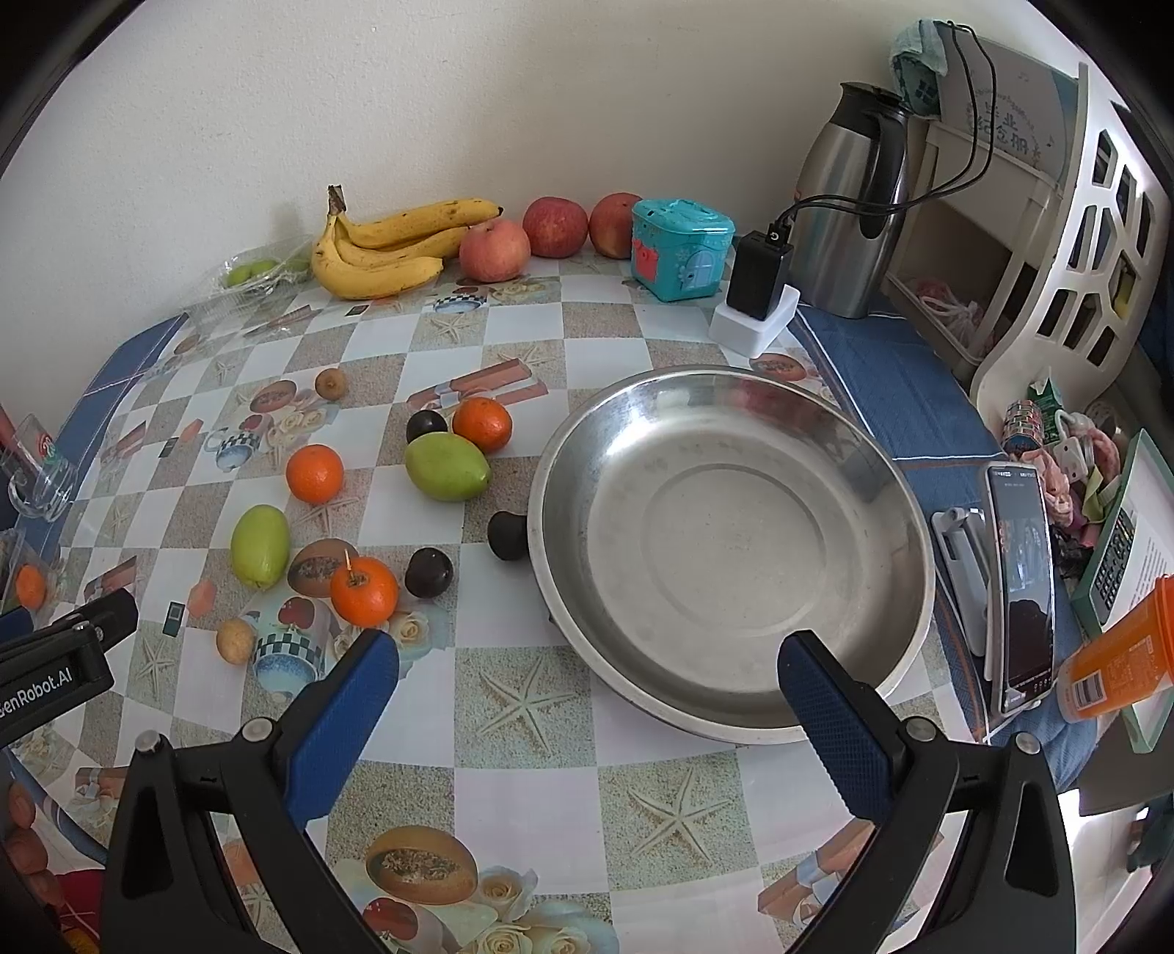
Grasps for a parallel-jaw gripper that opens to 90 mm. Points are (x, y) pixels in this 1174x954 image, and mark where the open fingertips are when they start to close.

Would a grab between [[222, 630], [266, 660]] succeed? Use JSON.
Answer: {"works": true}

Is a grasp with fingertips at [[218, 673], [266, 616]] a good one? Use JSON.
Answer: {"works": true}

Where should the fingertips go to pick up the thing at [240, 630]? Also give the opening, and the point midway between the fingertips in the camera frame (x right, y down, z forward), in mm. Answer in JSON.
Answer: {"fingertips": [[228, 680], [257, 610]], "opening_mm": 48, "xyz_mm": [-200, 82, 197]}

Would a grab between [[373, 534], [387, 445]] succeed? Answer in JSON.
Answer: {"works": false, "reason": "misses"}

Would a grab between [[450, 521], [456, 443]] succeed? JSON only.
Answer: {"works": true}

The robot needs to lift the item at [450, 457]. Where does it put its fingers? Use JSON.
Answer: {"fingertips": [[412, 531], [476, 434]]}

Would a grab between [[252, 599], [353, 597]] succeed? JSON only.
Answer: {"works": false, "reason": "finger_hits_object"}

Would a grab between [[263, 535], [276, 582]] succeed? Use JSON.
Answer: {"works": false, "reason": "too_narrow"}

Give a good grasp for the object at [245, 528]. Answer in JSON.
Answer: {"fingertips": [[271, 621], [273, 502]]}

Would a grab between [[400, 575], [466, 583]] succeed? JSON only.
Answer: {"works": true}

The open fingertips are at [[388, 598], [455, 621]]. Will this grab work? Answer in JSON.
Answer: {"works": false, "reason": "slips"}

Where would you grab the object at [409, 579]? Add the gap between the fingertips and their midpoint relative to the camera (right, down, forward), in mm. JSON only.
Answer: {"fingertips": [[395, 605], [470, 556]], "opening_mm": 49, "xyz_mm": [-81, 40, 228]}

